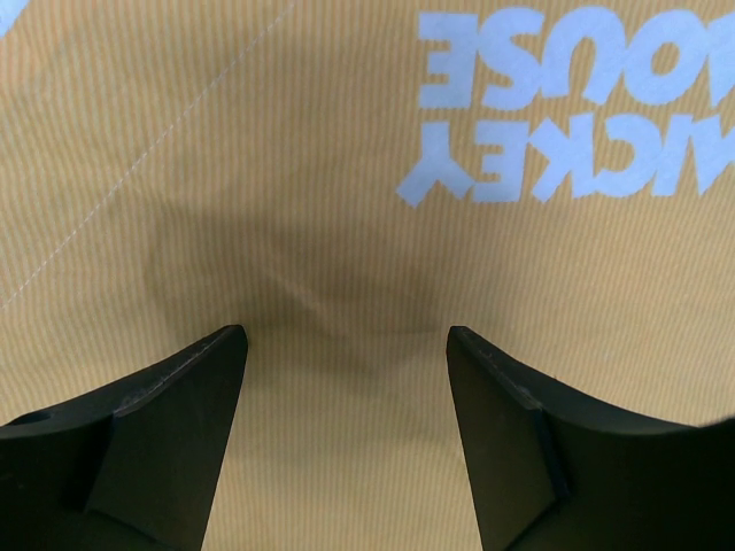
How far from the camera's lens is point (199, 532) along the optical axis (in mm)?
110

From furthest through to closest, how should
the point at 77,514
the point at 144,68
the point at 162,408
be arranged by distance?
the point at 144,68 > the point at 162,408 > the point at 77,514

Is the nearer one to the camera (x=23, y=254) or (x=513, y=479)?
(x=513, y=479)

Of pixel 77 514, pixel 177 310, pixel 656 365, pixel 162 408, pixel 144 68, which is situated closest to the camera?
pixel 77 514

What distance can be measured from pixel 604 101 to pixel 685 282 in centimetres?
7.5

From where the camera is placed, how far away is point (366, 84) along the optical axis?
12.5cm

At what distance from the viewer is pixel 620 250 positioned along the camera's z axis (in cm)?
15.3

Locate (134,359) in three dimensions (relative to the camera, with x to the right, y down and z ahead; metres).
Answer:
(-0.075, 0.025, 0.146)

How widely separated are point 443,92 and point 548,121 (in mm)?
34

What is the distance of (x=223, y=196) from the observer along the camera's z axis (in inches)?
5.17

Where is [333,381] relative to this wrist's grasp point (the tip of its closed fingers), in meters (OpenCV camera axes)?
(-0.005, 0.018, 0.008)

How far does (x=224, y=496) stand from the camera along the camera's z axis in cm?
17.2

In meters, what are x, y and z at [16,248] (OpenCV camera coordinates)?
(-0.101, -0.010, 0.130)

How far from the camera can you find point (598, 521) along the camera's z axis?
2.35 inches

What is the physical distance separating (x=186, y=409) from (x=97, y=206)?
0.068 meters

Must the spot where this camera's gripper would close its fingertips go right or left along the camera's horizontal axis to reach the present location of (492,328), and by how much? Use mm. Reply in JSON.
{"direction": "right", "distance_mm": 51}

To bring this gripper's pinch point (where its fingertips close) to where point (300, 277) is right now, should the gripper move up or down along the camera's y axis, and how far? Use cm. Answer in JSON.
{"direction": "up", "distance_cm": 1.9}

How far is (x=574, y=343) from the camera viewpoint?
0.537 ft

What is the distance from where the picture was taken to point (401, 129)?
0.130 meters

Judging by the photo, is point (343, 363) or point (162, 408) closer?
point (162, 408)

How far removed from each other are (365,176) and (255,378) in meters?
0.077

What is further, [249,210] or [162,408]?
[249,210]

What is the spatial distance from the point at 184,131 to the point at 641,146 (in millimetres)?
139

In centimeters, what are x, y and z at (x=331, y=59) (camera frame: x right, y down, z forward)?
(-0.9, -6.1, 12.2)

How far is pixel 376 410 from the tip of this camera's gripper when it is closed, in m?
0.035

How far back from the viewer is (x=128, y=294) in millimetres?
138

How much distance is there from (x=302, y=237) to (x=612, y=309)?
114 mm
